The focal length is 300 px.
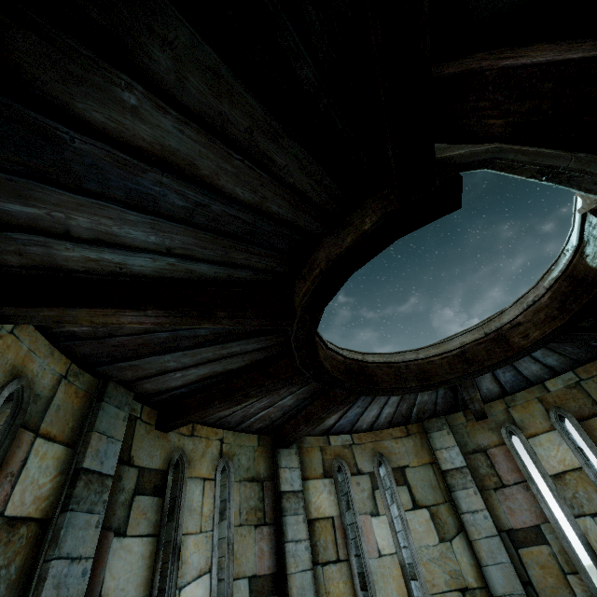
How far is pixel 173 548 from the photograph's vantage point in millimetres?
3965

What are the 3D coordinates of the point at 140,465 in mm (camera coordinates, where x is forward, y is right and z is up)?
(4023, -2131, -2257)

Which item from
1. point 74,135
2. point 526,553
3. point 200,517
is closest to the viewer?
point 74,135

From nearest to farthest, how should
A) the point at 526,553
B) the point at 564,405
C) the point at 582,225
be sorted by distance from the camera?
1. the point at 582,225
2. the point at 526,553
3. the point at 564,405

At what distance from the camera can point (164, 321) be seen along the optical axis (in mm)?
2707

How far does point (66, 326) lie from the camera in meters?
3.00

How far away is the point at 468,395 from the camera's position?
16.9 feet

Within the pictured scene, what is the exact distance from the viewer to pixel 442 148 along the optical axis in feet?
6.77

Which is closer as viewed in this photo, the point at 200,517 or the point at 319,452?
the point at 200,517

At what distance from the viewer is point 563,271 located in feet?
11.8

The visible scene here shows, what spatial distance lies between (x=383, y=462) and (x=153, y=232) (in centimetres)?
644

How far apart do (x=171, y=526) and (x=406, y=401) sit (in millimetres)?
4318

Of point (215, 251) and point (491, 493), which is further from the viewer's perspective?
point (491, 493)

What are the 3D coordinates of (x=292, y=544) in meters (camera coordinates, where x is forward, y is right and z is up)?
(4.96, -0.10, -4.09)

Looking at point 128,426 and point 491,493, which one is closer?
point 128,426

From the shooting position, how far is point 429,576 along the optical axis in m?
5.19

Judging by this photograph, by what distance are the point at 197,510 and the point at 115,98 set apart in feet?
16.9

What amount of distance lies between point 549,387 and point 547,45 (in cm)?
654

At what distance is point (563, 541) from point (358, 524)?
130 inches

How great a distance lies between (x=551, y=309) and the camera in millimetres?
3840

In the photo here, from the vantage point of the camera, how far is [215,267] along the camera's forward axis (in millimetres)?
2689

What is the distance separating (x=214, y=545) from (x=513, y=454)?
5614mm

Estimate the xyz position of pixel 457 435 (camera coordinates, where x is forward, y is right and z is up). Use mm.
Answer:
(6410, 3415, -2935)
